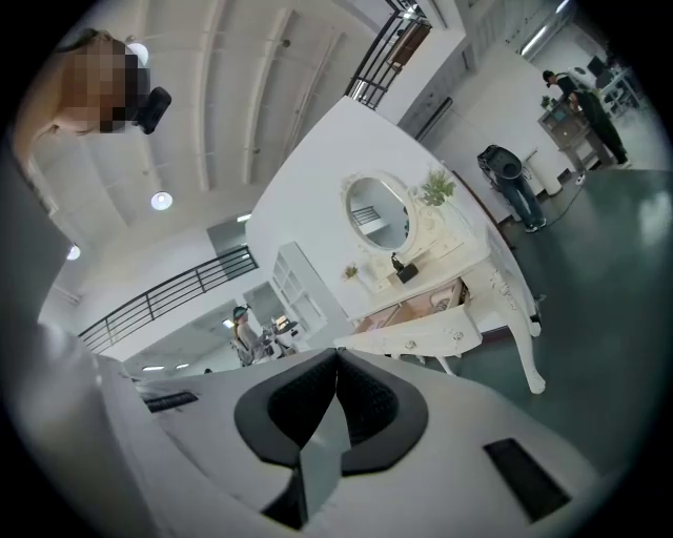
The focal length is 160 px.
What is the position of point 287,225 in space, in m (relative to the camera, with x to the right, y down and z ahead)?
(-0.665, -0.585, 2.056)

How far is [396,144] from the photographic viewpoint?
76.6 centimetres

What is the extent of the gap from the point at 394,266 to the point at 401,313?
333 millimetres

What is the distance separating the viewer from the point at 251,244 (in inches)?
149.53

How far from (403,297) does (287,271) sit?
5.425 ft

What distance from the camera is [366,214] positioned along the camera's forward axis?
115.9 cm

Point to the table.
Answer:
[421,316]

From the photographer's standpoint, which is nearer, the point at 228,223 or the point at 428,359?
the point at 428,359

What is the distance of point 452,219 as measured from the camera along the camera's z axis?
0.543 metres

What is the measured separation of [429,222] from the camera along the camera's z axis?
0.818 meters

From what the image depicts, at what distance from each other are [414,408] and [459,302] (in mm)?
562

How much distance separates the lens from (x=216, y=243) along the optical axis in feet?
13.211

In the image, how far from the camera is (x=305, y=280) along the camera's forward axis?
6.286 feet

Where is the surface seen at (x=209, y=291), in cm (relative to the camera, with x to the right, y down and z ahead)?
(-315.1, 57.5, 330.9)

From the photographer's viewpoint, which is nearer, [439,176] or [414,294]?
[439,176]

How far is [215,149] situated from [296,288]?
5.013m

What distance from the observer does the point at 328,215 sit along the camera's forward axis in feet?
4.650

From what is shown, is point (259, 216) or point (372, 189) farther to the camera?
point (259, 216)
